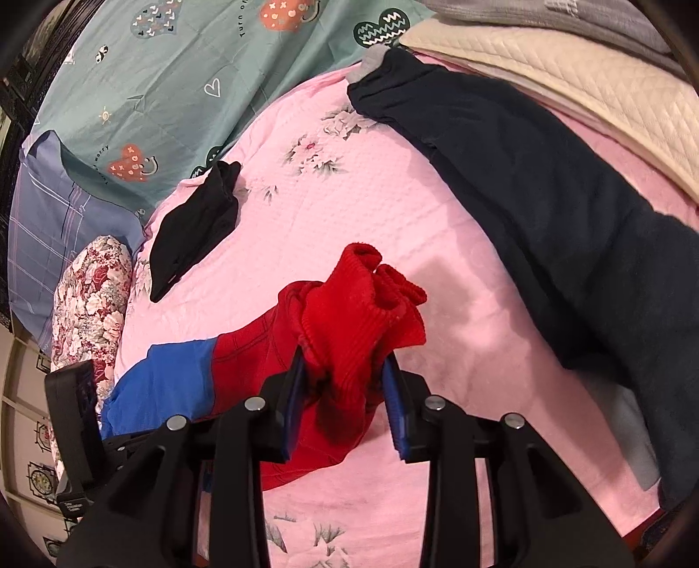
Q1. Which has the larger distance to the camera, the long dark navy garment at [546, 197] or the spot at pixel [230, 486]? It may not be in the frame, in which case answer "unknown".
A1. the long dark navy garment at [546, 197]

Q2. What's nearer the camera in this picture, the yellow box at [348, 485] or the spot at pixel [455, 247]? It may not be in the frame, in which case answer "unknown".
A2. unknown

Q3. How far away from the viewer does the folded black garment at [197, 227] sit? It may not be in the frame, in which case answer "unknown".
A3. 400 mm

